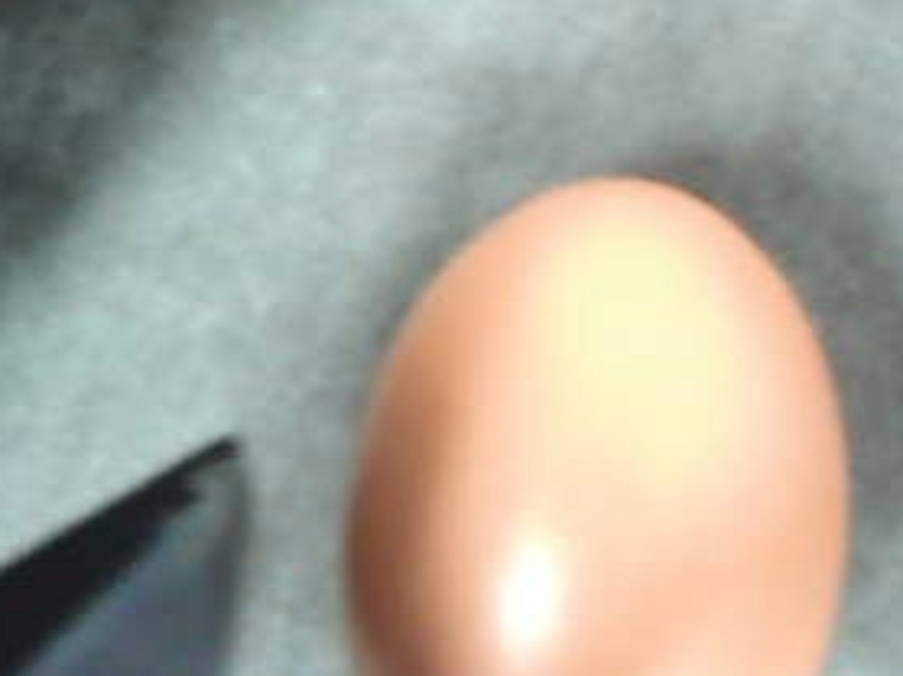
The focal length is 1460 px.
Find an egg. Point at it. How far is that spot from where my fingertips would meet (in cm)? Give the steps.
Where the fingertips would meet: pixel (628, 476), depth ≈ 13.4 cm
Egg: pixel (599, 498), depth ≈ 11.0 cm
Ahead = object depth - fingertip depth = 11.0 - 13.4 = -2.4 cm
Right of the fingertips ≈ -0.2 cm
Down from the fingertips ≈ -0.3 cm
Straight-line distance = √(ahead² + right² + down²) = √((-2.4)² + (-0.2)² + (-0.3)²) = 2.4 cm
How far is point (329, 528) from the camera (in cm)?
14.6
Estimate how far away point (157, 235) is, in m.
0.15
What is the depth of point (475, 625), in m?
0.11
